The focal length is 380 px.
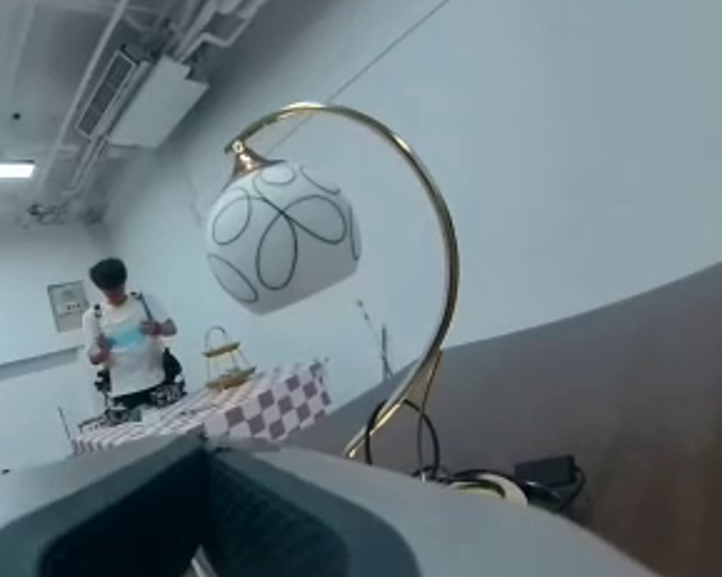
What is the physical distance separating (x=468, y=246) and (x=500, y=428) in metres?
1.632

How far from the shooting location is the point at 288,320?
2681mm

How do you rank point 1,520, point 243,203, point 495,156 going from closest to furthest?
point 1,520 < point 243,203 < point 495,156

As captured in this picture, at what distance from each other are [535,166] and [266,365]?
2.214 m

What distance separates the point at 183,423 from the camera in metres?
1.192

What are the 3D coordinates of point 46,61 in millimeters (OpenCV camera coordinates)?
(-2157, -1717, 1774)

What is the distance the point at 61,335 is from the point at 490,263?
152.17 inches

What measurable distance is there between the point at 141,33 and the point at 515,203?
8.235 ft

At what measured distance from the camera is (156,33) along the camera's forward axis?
1.934 meters

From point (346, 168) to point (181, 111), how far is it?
143.4 cm

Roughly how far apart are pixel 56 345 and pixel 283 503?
4215 mm

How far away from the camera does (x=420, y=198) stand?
81.93 inches

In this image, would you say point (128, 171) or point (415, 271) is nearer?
point (415, 271)

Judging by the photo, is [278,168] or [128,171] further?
[128,171]

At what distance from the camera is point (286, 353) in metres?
2.748

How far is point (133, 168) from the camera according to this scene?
10.661 feet

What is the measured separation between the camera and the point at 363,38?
199.1cm

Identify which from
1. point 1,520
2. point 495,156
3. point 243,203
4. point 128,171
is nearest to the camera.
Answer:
point 1,520

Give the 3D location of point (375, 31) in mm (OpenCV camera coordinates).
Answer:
(182, -1432, 1947)

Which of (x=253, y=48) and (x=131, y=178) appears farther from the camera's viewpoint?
(x=131, y=178)

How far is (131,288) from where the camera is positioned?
3.707 metres

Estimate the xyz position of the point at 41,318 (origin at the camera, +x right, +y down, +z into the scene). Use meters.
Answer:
(-3.159, 0.392, 2.865)

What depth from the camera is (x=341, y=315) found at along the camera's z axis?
8.104 feet
